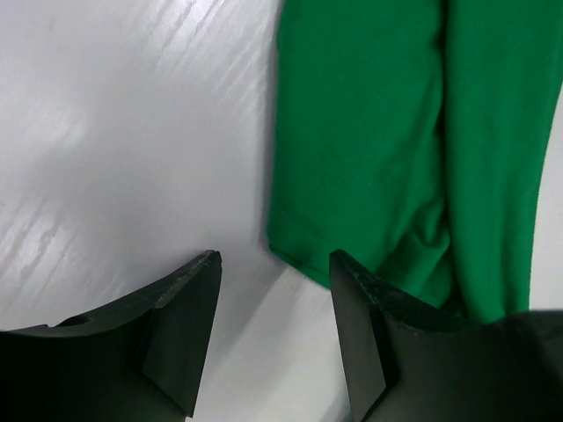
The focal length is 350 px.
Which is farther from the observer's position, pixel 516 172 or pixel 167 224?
pixel 516 172

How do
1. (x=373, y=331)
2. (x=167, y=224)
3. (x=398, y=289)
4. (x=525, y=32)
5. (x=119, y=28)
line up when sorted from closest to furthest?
1. (x=373, y=331)
2. (x=398, y=289)
3. (x=119, y=28)
4. (x=167, y=224)
5. (x=525, y=32)

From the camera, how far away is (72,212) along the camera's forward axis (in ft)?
0.413

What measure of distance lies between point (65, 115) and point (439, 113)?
161mm

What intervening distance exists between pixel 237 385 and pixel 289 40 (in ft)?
0.533

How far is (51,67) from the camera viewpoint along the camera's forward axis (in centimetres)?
11.3

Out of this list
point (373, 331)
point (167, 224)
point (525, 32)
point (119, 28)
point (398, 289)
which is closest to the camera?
point (373, 331)

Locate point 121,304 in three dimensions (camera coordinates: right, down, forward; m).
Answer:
(-0.041, 0.022, 0.085)

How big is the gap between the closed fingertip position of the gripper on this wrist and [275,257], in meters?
0.015

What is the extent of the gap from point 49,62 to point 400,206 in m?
0.159

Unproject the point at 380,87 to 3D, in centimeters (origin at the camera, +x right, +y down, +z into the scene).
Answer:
(4.3, -5.8, 15.4)

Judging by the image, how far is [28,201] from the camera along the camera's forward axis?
0.393 ft

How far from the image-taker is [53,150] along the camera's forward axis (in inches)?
4.68

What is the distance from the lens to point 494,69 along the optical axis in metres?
0.162

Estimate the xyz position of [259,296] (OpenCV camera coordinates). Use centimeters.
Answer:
(-1.2, 3.9, 16.5)

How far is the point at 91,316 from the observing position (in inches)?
3.01

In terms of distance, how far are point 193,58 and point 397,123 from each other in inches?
3.74

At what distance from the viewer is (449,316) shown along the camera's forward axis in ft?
0.248

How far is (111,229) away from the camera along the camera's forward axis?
0.435ft

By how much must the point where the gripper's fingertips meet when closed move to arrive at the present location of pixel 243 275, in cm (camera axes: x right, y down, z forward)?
(-1.3, 1.1, 1.0)

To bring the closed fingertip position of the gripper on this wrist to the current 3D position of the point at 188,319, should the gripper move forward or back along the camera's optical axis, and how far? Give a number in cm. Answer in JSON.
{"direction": "back", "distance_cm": 3.8}

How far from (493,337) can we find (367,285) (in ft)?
0.198

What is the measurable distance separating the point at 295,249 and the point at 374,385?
0.087 m

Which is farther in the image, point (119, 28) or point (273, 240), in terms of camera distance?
point (273, 240)

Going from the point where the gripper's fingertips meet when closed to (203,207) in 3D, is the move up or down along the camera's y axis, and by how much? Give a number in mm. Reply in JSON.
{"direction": "up", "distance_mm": 20}

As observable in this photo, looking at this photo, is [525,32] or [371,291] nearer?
[371,291]

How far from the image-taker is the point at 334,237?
168 mm
